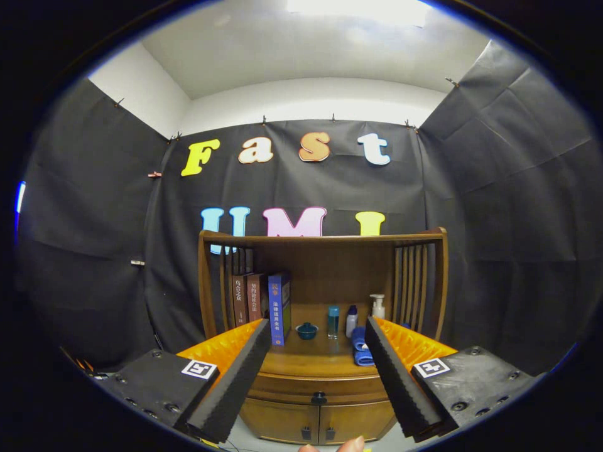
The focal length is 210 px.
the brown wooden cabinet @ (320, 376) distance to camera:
0.360 meters
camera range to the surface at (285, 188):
1.181 meters
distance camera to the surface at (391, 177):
1.139 meters
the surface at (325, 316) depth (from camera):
0.689 meters
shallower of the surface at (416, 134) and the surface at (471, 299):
the surface at (471, 299)
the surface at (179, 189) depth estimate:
1.240 meters
